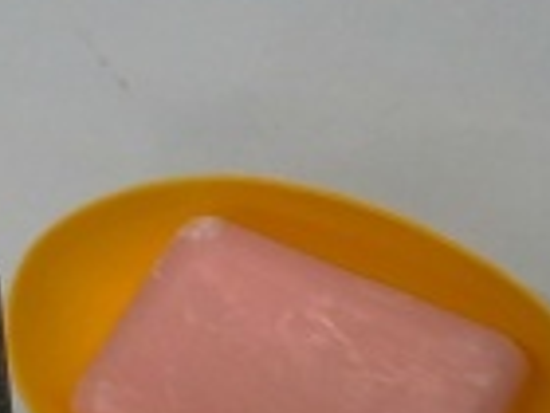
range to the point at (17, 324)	0.17 m
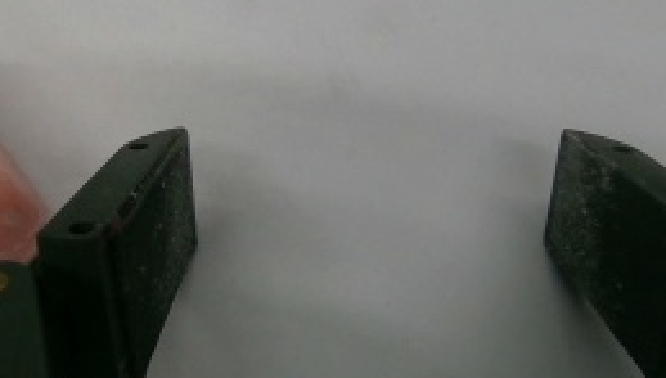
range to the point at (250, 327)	0.10 m
